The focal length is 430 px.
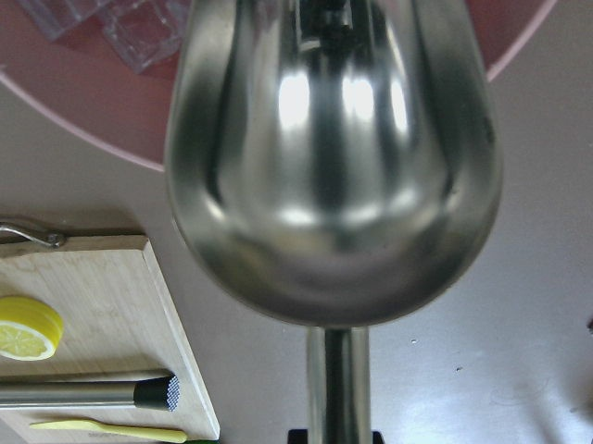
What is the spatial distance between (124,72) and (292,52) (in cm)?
9.4

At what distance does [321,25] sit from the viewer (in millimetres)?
102

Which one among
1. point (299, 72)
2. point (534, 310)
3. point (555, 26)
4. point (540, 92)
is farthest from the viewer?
point (534, 310)

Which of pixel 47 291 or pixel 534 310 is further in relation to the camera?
pixel 534 310

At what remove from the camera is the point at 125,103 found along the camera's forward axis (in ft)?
0.536

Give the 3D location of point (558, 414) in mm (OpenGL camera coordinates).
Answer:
(318, -237, -519)

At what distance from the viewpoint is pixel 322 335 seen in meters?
0.113

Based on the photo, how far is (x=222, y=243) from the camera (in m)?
0.117

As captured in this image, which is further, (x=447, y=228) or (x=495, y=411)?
(x=495, y=411)

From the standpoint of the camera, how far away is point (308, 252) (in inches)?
4.26

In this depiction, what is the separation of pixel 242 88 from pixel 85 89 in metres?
0.082

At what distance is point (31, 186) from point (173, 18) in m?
0.187

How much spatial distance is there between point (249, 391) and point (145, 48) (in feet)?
1.308

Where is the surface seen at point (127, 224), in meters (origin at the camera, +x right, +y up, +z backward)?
(-0.124, -0.003, -0.312)

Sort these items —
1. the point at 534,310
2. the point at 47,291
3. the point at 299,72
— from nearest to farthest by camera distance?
the point at 299,72, the point at 47,291, the point at 534,310

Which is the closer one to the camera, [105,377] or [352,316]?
[352,316]

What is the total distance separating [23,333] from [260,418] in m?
0.293

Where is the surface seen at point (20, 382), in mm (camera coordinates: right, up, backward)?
(-272, -160, -419)

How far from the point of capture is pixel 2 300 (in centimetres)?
33.7

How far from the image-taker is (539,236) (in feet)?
1.056

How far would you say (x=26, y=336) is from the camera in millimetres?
340

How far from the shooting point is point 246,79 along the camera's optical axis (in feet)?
0.352

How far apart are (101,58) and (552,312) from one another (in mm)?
403
